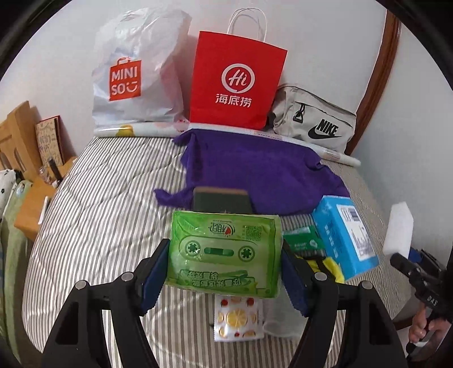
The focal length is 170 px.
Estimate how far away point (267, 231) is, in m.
0.102
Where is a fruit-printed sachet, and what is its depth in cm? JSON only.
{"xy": [237, 318], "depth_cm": 17.5}
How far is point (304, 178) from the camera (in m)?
0.385
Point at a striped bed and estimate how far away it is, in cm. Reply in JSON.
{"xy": [93, 226], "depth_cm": 22.0}
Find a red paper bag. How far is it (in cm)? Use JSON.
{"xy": [236, 82], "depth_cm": 37.5}
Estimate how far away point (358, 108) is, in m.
0.537
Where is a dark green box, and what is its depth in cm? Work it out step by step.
Position in the image: (222, 199)
Endpoints: (193, 199), (251, 201)
Apparent size = sqrt((251 - 193)^2 + (201 - 199)^2) = 58 px
Real size ≈ 7.7 cm
Distance = focal length * real size / apparent size = 170 * 7.7 / 58 = 22.6 cm
